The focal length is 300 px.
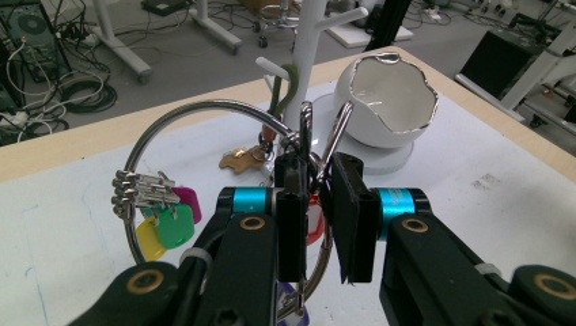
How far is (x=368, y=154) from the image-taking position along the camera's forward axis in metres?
0.41

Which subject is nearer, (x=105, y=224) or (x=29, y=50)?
(x=105, y=224)

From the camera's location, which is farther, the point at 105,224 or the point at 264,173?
the point at 264,173

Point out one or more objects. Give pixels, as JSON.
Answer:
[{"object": "key ring", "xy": [204, 169]}]

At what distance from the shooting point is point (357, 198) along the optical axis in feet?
0.25

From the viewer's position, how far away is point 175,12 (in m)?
2.00

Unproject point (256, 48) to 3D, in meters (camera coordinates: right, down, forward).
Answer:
(-0.197, -0.732, 1.886)

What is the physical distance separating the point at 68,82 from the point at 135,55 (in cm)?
32.7

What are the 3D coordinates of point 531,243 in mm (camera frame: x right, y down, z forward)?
(309, 103, 368)

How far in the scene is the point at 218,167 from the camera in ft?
1.20

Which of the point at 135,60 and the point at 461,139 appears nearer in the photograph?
the point at 461,139

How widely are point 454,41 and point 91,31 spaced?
2686 millimetres

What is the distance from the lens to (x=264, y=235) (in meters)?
0.07

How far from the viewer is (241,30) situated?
2.03 m

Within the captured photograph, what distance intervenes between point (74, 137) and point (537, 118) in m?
2.27

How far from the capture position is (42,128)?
1144 millimetres

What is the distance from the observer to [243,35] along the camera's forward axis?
1.97 meters

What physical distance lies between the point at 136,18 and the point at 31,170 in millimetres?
1954
